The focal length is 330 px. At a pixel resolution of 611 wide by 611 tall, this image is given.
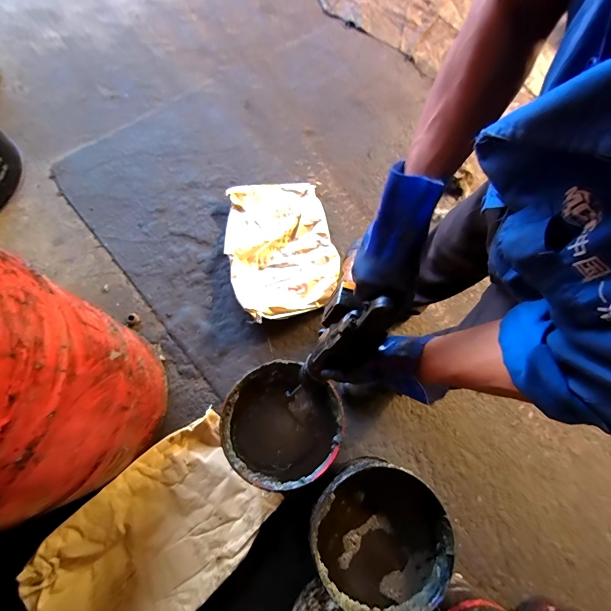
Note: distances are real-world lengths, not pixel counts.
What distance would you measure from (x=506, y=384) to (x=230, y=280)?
106.0cm

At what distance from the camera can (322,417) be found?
2.870ft

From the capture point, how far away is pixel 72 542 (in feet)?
3.13

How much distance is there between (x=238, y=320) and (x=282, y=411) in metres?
0.51

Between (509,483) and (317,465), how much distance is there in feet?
2.68

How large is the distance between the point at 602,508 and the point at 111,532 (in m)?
1.76

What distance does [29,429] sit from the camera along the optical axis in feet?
1.74

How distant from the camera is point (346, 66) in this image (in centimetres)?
194.7

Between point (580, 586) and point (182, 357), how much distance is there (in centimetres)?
154.0

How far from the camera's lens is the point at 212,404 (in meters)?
1.16

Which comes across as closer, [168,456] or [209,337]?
[168,456]

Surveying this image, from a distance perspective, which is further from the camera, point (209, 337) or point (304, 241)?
point (304, 241)

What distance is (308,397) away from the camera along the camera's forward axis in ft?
2.91

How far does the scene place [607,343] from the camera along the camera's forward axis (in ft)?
0.73

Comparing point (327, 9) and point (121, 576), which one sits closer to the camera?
point (121, 576)

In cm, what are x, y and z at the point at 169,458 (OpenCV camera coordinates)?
(-43.9, 49.3, 106.7)

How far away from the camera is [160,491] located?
1.05 m

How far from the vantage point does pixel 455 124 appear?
379 millimetres

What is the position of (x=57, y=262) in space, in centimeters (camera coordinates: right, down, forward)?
(-99.8, -17.4, 133.6)

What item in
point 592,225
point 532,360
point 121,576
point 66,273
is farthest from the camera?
point 66,273

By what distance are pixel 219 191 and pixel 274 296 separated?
0.60m

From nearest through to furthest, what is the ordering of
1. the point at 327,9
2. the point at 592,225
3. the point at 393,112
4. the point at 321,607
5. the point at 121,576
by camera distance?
the point at 592,225
the point at 321,607
the point at 121,576
the point at 393,112
the point at 327,9

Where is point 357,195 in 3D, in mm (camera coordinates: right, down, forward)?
(240, -512, 1541)
